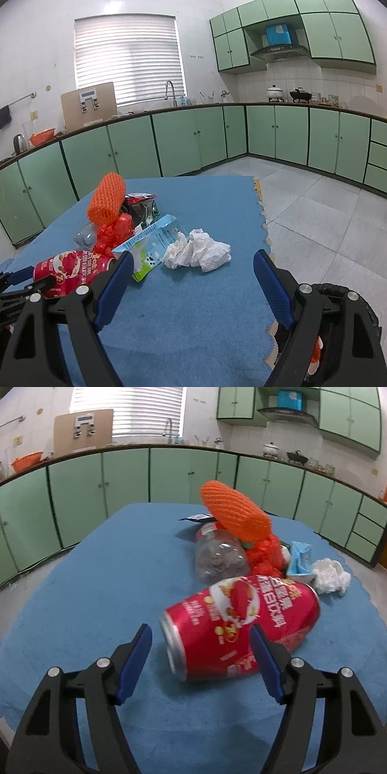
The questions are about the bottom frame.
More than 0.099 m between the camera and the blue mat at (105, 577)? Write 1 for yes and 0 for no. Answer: 1
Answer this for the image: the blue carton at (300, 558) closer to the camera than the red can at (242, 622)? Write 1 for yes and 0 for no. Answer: 0
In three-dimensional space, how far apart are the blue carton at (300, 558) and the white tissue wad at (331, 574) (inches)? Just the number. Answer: 2.2
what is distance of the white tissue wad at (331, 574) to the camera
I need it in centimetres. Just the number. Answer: 20.6
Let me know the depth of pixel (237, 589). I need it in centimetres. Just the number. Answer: 14.5
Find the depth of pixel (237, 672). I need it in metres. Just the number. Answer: 0.127
